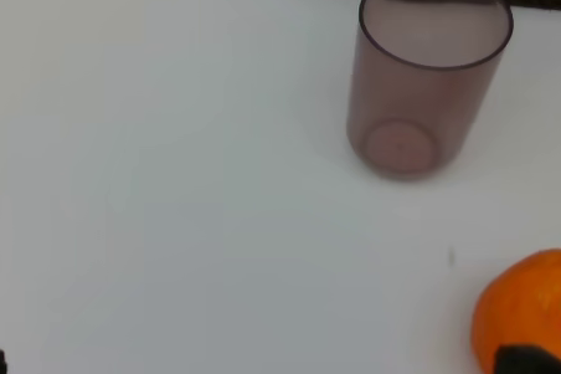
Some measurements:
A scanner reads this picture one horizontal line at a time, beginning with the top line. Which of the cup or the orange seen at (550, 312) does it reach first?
the cup

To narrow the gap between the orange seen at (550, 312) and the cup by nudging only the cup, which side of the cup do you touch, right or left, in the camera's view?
left

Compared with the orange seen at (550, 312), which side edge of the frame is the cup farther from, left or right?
right

